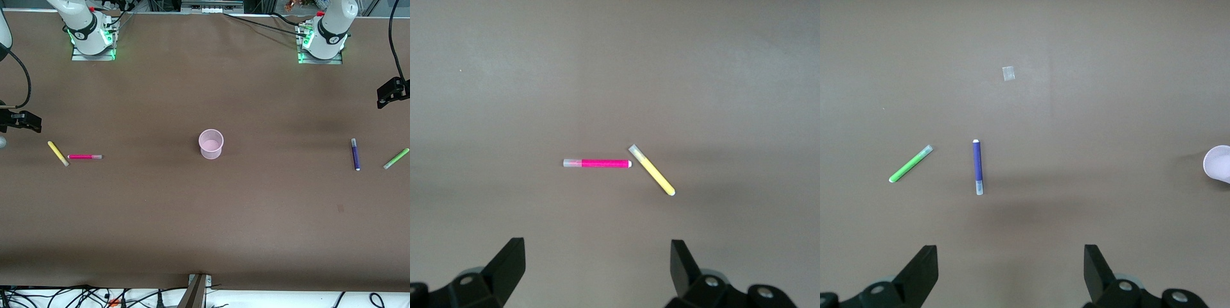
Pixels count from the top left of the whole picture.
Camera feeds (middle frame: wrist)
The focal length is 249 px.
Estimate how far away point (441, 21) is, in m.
0.43
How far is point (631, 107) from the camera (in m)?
0.48
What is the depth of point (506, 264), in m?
0.12
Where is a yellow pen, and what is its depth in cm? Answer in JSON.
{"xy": [653, 171], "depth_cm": 50.1}
